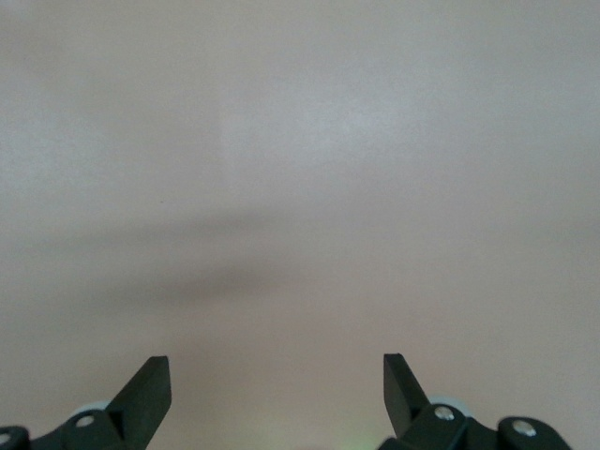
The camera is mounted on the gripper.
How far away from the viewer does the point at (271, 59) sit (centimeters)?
It's about 56.2 cm away.

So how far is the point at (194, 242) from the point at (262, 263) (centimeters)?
Somewhere around 11.8 cm.

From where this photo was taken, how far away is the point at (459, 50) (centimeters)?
57.3 cm.

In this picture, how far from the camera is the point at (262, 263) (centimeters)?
About 61.9 cm from the camera.

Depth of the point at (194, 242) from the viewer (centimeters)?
Roughly 60.6 cm from the viewpoint.

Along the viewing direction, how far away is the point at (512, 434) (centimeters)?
Roughly 9.3 cm from the viewpoint.

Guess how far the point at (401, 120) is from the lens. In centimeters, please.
It's about 58.9 cm away.

